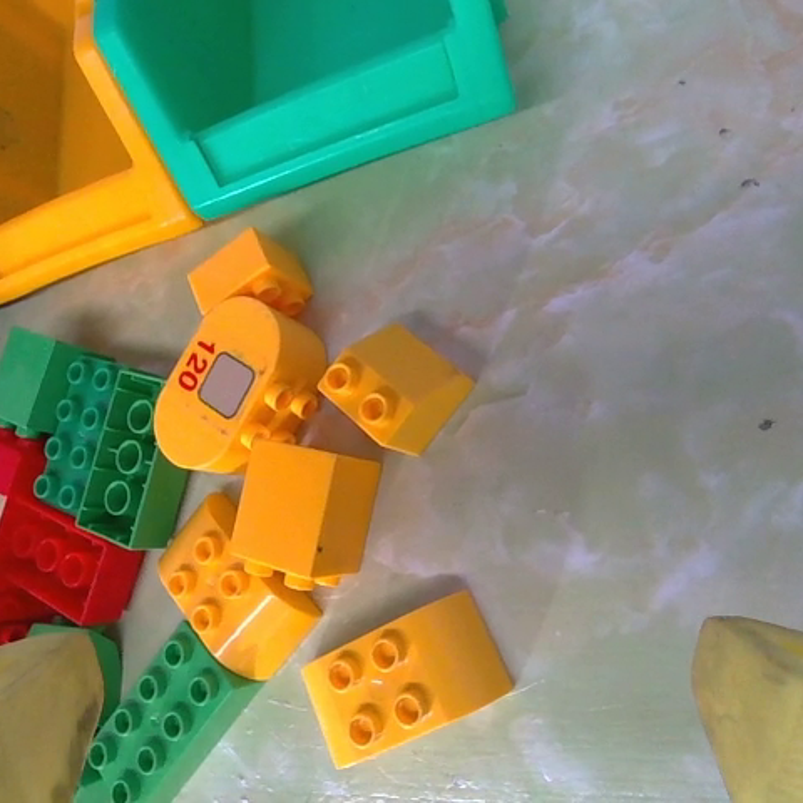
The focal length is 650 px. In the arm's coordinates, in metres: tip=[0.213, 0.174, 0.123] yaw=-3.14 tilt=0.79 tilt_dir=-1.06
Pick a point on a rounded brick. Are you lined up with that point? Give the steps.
Rounded brick: at (236, 385)
Spot straight below the gripper: (566, 603)
Error right in the image ≈ -0.095 m
Error up in the image ≈ 0.072 m
Image right, in the arm's axes = (cos(yaw), sin(yaw)) = (cos(-3.14), sin(-3.14)) = (-1.000, -0.002)
Image up, in the arm's axes = (-sin(yaw), cos(yaw)) = (0.002, -1.000)
Move = error right * image right + error up * image up = -0.095 * (-1.000, -0.002) + 0.072 * (0.002, -1.000) = (0.095, -0.072) m
Target = tip + move = (0.213, 0.174) + (0.095, -0.072) = (0.308, 0.102) m
Length of the move = sqrt(0.095^2 + (-0.072)^2) = 0.119 m
Lined up (within 0.02 m)? 0.119 >= 0.02, so no
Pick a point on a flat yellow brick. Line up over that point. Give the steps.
Flat yellow brick: at (407, 675)
Spot straight below the gripper: (566, 603)
Error right in the image ≈ -0.042 m
Error up in the image ≈ -0.019 m
Image right, in the arm's axes = (cos(yaw), sin(yaw)) = (cos(-3.14), sin(-3.14)) = (-1.000, -0.002)
Image up, in the arm's axes = (-sin(yaw), cos(yaw)) = (0.002, -1.000)
Move = error right * image right + error up * image up = -0.042 * (-1.000, -0.002) + (-0.019) * (0.002, -1.000) = (0.042, 0.019) m
Target = tip + move = (0.213, 0.174) + (0.042, 0.019) = (0.255, 0.193) m
Length of the move = sqrt(0.042^2 + 0.019^2) = 0.046 m
Lined up already (within 0.02 m)? 0.046 >= 0.02, so no
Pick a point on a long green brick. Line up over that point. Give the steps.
Long green brick: at (163, 728)
Spot straight below the gripper: (566, 603)
Error right in the image ≈ -0.130 m
Error up in the image ≈ -0.040 m
Image right, in the arm's axes = (cos(yaw), sin(yaw)) = (cos(-3.14), sin(-3.14)) = (-1.000, -0.002)
Image up, in the arm's axes = (-sin(yaw), cos(yaw)) = (0.002, -1.000)
Move = error right * image right + error up * image up = -0.130 * (-1.000, -0.002) + (-0.040) * (0.002, -1.000) = (0.130, 0.040) m
Target = tip + move = (0.213, 0.174) + (0.130, 0.040) = (0.343, 0.214) m
Length of the move = sqrt(0.130^2 + 0.040^2) = 0.136 m
Lined up already (within 0.02 m)? 0.136 >= 0.02, so no
